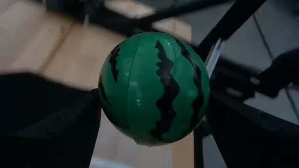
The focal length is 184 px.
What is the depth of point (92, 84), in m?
0.39
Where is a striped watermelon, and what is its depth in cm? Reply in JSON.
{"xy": [153, 88], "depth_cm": 8.1}
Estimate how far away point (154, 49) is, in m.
0.09
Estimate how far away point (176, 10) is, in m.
0.45
